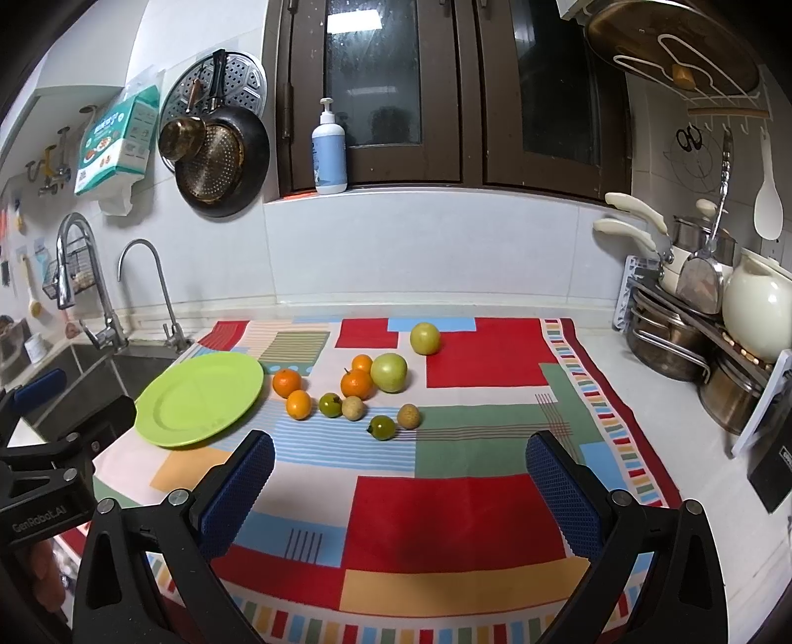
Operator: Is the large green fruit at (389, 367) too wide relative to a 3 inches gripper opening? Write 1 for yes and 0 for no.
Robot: 0
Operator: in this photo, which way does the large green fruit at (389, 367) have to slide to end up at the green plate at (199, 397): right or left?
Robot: left
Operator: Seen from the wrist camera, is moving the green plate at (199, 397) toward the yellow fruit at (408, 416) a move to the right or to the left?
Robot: right
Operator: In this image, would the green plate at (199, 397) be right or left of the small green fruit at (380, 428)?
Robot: left
